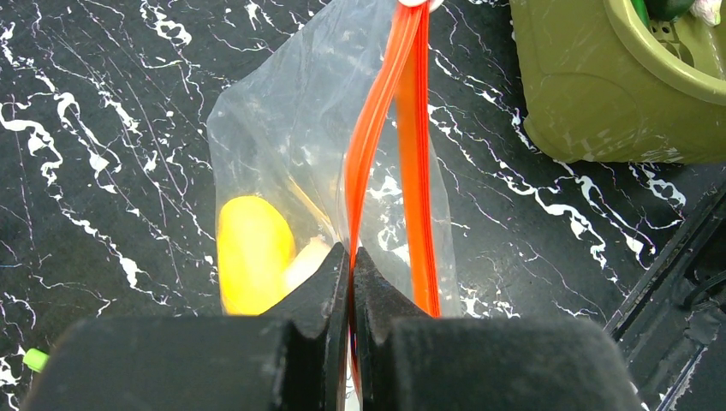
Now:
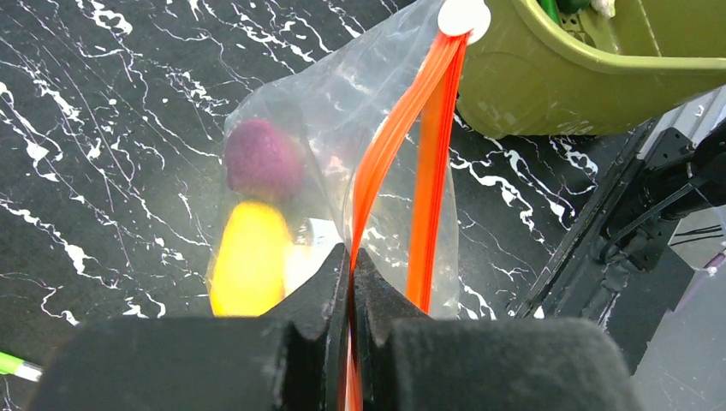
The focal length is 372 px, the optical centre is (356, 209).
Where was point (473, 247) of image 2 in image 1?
[536, 283]
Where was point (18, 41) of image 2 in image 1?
[86, 52]
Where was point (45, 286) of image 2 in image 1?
[101, 298]
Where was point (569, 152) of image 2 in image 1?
[652, 180]
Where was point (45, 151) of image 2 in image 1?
[106, 162]
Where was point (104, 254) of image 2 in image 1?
[156, 269]
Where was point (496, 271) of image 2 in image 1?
[560, 310]
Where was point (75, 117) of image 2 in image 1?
[134, 129]
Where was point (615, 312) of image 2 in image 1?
[701, 368]
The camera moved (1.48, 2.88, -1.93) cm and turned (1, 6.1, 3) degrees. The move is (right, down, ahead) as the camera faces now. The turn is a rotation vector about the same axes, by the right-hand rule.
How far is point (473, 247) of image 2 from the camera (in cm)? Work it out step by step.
Match in image 1: (536, 283)
Lens distortion: small
With the camera's turn undone = (536, 283) rotated by (-1, -6.1, -3) degrees = (493, 278)
Disparity in y = 278 - 247 = 31 px
Pixels from centre = 278 - 209 = 69 px
Depth = (focal length × move down - pixels from centre × move ahead) / disparity = (372 × 2.88 - 69 × (-1.93)) / 31 = (1071.36 - (-133.17)) / 31 = 1204.53 / 31 = 38.9 cm
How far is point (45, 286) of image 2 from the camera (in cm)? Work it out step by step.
Match in image 1: (101, 298)
Lens distortion: small
With the camera's turn undone = (101, 298) rotated by (-1, -6.1, -3) degrees = (42, 328)
Disparity in y = 328 - 286 = 42 px
Pixels from centre = 328 - 209 = 119 px
Depth = (focal length × move down - pixels from centre × move ahead) / disparity = (372 × 2.88 - 119 × (-1.93)) / 42 = (1071.36 - (-229.67)) / 42 = 1301.03 / 42 = 31.0 cm
